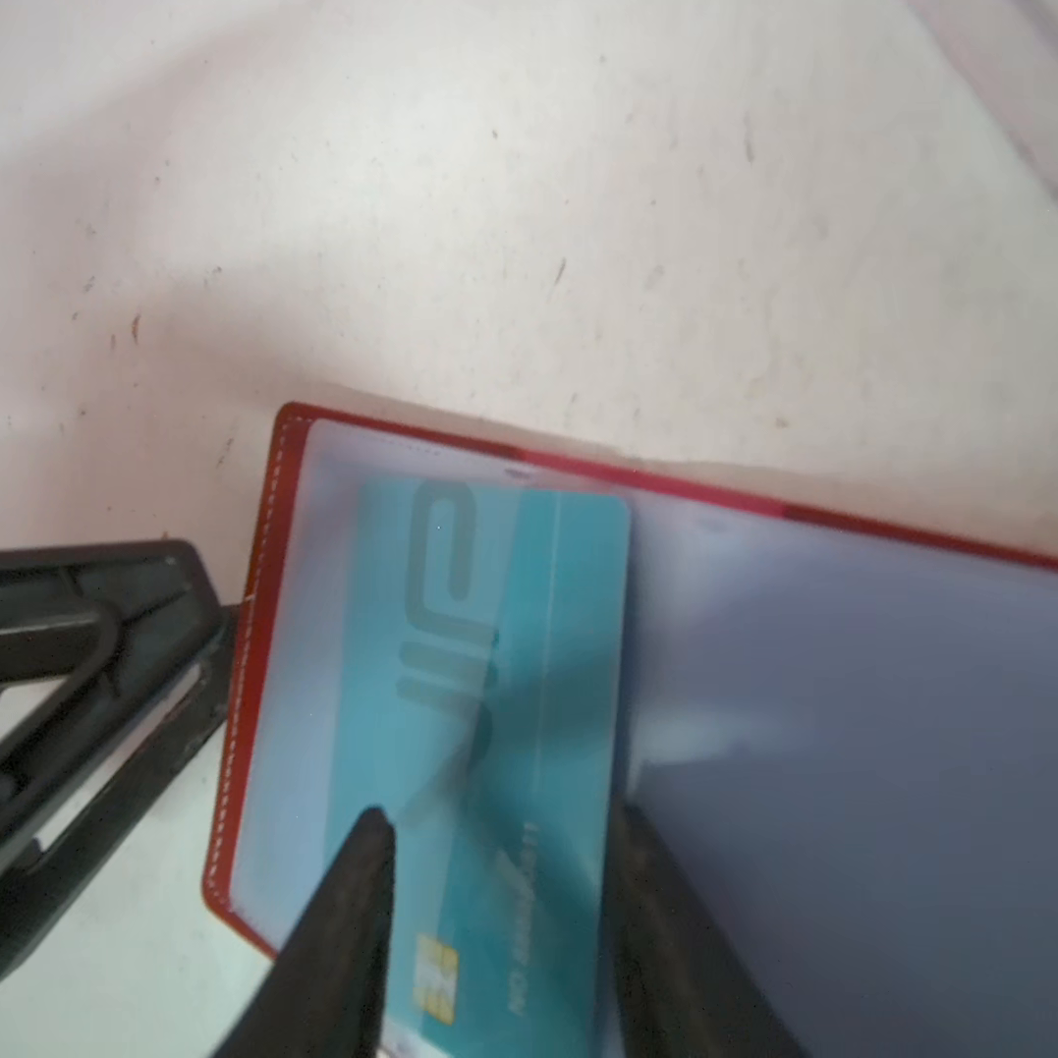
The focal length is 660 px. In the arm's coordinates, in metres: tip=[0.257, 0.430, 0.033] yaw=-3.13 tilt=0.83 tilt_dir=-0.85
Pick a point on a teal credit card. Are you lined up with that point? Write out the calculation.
Teal credit card: pixel (481, 646)
Spot straight below the gripper: (523, 819)
Gap right in the picture ≈ -0.008 m
Gap up in the picture ≈ 0.024 m
Picture right, in the arm's axes = (cos(yaw), sin(yaw)) = (cos(-3.13), sin(-3.13)) = (-1.000, -0.012)
Picture up, in the arm's axes = (-sin(yaw), cos(yaw)) = (0.012, -1.000)
Move = gap right * picture right + gap up * picture up = -0.008 * (-1.000, -0.012) + 0.024 * (0.012, -1.000) = (0.008, -0.024) m
Target = tip + move = (0.257, 0.430) + (0.008, -0.024) = (0.265, 0.406) m
Distance to move = sqrt(0.008^2 + (-0.024)^2) = 0.025 m
Lined up (within 0.02 m)? 0.025 >= 0.02, so no
